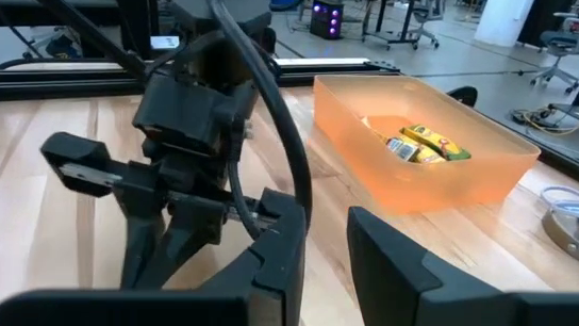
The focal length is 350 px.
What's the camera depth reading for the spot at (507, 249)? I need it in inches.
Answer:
13.1
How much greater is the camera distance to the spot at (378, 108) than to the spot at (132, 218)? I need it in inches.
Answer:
13.8
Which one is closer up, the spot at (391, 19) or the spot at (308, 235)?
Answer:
spot at (308, 235)
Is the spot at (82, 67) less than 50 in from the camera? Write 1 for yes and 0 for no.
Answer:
1
